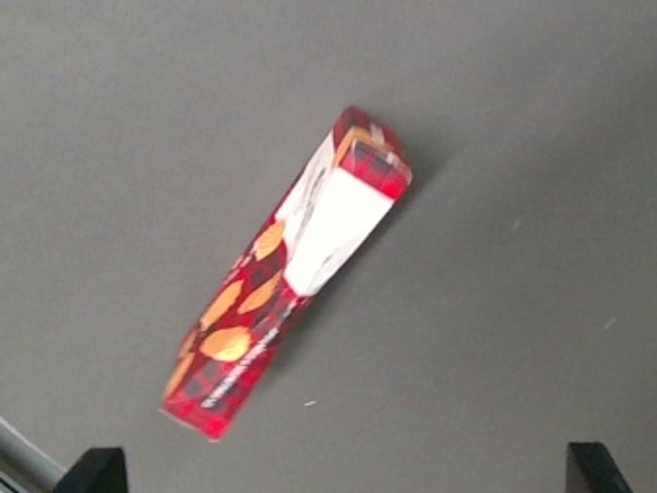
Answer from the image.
Question: Estimate how far from the lens the red cookie box near (x=285, y=273) is. I need it in cm. No need to be exact.
Answer: 46 centimeters

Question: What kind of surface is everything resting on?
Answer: a plain gray surface

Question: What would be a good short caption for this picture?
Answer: Long red package seen from above

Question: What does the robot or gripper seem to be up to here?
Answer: It seems to be positioned over a red and white box, perhaps to pick it up.

Question: how far is the spot at (x=26, y=377) from the red cookie box near (x=285, y=273) in real life
I need it in cm. No need to be exact.
Answer: 26 centimeters

